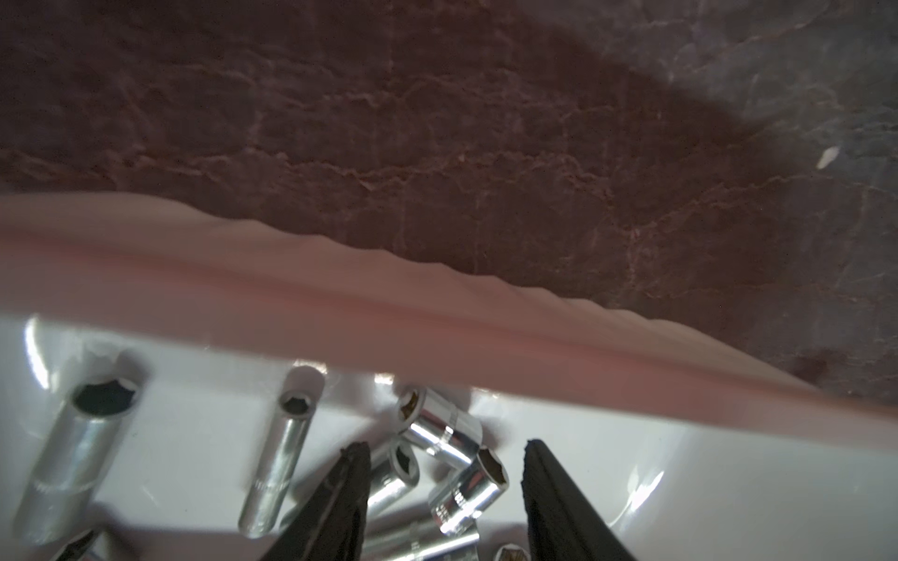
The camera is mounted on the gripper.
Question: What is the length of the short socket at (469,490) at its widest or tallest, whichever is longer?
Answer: 30mm

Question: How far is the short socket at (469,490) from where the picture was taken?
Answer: 110mm

